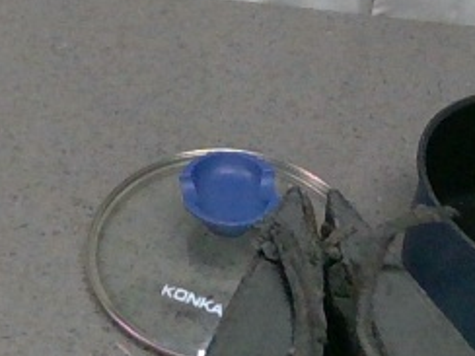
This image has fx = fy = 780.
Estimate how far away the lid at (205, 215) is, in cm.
43.5
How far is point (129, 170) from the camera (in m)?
0.531
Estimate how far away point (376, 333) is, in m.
0.074
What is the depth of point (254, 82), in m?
0.629
